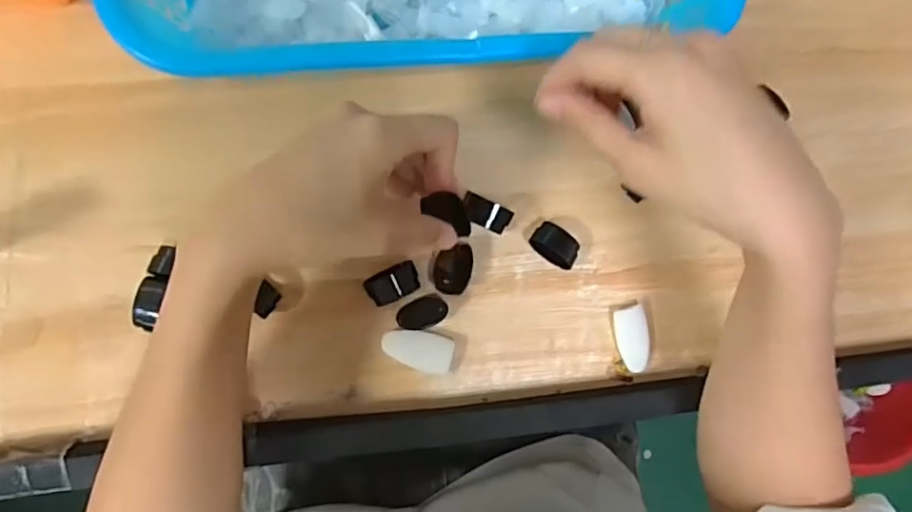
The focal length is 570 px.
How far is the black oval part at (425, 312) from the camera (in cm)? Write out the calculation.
Edge pixels: (398, 325), (445, 302)
True size ≈ 3.4 cm
Size in the image = √((445 - 398)² + (325 - 302)²) = 52 px
Depth = focal length × true size / size in the image = 570 × 3.4 / 52 = 37.3 cm
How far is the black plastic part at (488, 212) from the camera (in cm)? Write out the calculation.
Edge pixels: (463, 200), (509, 223)
True size ≈ 3.5 cm
Size in the image = √((509 - 463)² + (223 - 200)²) = 51 px
Depth = focal length × true size / size in the image = 570 × 3.5 / 51 = 39.1 cm
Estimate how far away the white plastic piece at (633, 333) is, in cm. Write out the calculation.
Edge pixels: (625, 305), (639, 373)
True size ≈ 4.8 cm
Size in the image = √((639 - 625)² + (373 - 305)²) = 69 px
Depth = focal length × true size / size in the image = 570 × 4.8 / 69 = 39.7 cm
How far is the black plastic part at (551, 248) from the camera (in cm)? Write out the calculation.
Edge pixels: (534, 230), (576, 259)
True size ≈ 3.5 cm
Size in the image = √((576 - 534)² + (259 - 230)²) = 51 px
Depth = focal length × true size / size in the image = 570 × 3.5 / 51 = 39.1 cm
